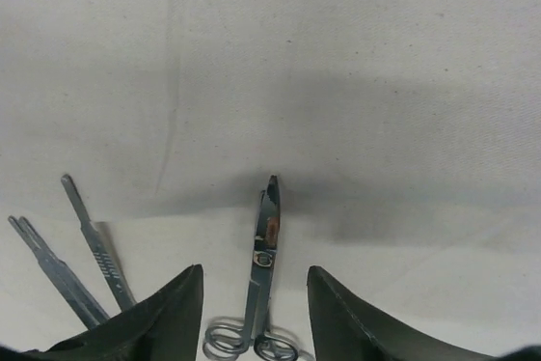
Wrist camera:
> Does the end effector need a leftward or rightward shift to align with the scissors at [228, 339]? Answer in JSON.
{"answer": "left"}
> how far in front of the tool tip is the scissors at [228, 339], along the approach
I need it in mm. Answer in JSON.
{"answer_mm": 15}
